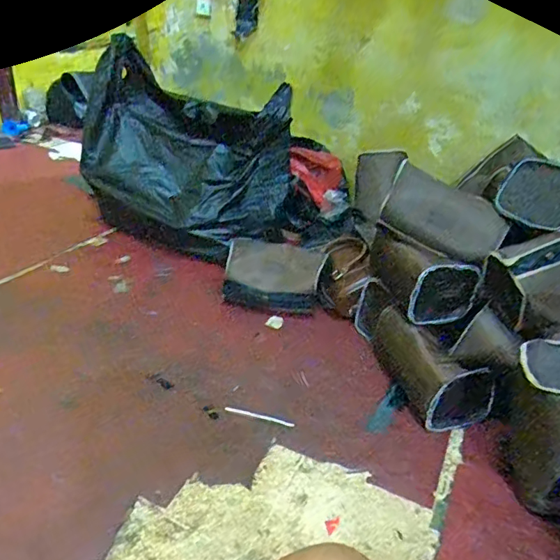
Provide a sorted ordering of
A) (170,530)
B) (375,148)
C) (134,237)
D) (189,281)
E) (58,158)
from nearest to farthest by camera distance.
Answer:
(170,530) < (189,281) < (134,237) < (375,148) < (58,158)

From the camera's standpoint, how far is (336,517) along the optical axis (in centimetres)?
72.7

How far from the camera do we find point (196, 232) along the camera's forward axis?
1.316 metres

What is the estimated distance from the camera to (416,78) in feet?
4.672

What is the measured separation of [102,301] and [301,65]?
987 millimetres

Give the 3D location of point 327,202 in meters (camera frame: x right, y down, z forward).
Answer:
(0.159, -0.258, 1.680)

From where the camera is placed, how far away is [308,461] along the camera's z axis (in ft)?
2.665

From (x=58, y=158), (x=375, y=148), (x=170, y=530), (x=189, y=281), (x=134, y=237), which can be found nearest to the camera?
(x=170, y=530)

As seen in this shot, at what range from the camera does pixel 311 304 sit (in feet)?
3.749

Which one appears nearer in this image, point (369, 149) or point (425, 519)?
point (425, 519)

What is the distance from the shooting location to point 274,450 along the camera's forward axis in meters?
0.829

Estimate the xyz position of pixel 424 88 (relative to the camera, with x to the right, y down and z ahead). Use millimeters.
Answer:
(405, -537, 1415)

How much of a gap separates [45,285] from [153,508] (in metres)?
0.707

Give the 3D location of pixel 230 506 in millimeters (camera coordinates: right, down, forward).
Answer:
(-71, 326, 729)

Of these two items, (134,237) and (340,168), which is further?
(340,168)

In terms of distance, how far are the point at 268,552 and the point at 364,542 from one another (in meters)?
0.134

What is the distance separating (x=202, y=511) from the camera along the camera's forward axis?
71.3 centimetres

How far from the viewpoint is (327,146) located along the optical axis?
5.496 ft

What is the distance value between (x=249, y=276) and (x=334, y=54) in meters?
0.767

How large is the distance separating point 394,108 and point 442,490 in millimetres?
1099

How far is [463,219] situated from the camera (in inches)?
36.25

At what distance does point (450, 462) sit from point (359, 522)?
0.723 feet
